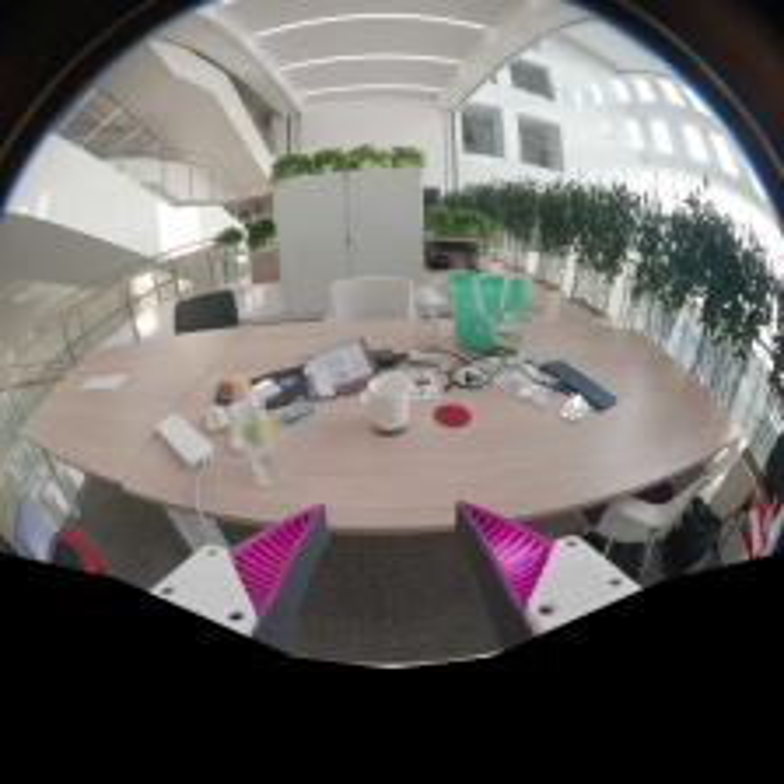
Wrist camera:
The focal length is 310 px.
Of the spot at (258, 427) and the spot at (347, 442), the spot at (347, 442) is lower.
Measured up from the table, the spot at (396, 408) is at 68 millimetres.
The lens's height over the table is 444 millimetres.
